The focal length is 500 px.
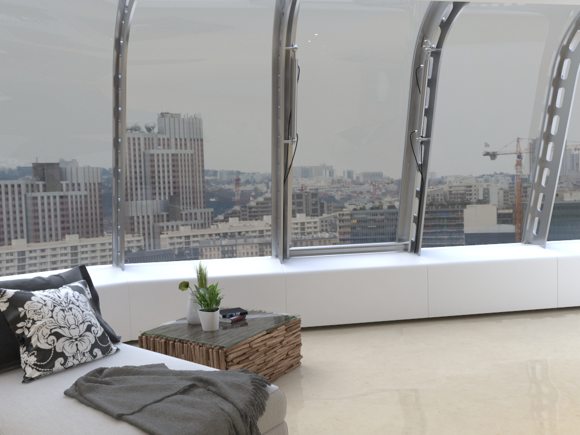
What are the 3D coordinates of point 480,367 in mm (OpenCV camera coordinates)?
(1523, 1197, 4014)

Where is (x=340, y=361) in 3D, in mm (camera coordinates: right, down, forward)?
(430, 1223, 4260)

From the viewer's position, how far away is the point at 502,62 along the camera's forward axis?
5.33 metres

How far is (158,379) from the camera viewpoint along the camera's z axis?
2597 mm

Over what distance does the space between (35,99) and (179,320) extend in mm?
2287

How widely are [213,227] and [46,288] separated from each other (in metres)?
2.29

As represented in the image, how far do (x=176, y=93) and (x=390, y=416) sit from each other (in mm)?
3476

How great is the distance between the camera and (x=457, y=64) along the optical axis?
5258 millimetres

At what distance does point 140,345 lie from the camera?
12.6 ft

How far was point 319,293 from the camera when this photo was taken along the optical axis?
204 inches

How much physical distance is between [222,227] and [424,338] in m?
2.36

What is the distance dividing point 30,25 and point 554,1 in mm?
4252

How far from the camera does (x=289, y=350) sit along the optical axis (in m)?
4.02

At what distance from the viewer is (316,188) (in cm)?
545

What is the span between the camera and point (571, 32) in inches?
204

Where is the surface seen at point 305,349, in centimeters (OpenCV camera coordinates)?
(14, 121, 463)

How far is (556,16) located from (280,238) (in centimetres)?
356

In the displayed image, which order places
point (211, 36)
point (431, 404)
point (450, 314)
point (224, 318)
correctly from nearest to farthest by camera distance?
point (431, 404) < point (224, 318) < point (211, 36) < point (450, 314)

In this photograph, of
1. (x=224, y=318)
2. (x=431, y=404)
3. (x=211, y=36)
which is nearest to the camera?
(x=431, y=404)

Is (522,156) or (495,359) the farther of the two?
(522,156)

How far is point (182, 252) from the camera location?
544 cm

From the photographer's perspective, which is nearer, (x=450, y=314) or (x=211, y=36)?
(x=211, y=36)
